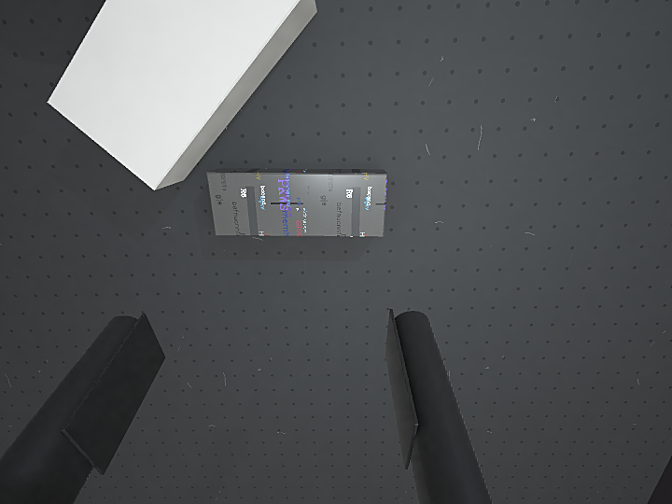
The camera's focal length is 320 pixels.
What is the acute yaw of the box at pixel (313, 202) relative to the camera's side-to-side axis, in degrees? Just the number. 0
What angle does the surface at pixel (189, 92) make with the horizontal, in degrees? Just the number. 0
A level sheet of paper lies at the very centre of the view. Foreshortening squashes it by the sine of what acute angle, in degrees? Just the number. 68
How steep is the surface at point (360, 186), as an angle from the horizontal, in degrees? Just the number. 0
